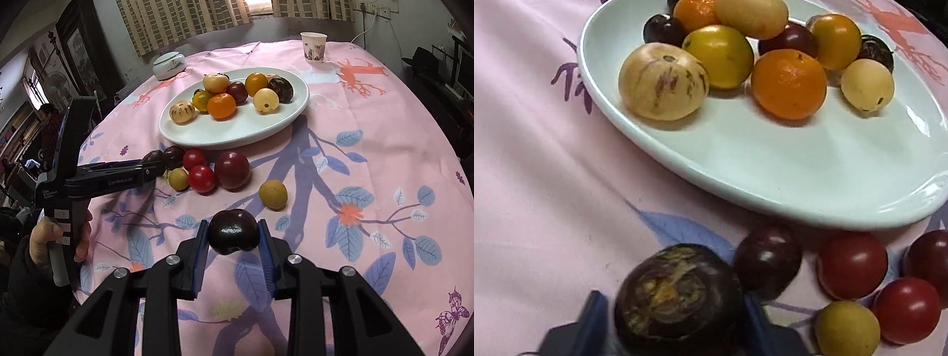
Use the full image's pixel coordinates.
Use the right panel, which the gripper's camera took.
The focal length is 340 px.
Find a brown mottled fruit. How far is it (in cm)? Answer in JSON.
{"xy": [676, 319], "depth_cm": 10.1}
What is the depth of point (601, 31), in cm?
18.6
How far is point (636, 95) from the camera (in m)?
0.152
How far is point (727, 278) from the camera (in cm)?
11.1
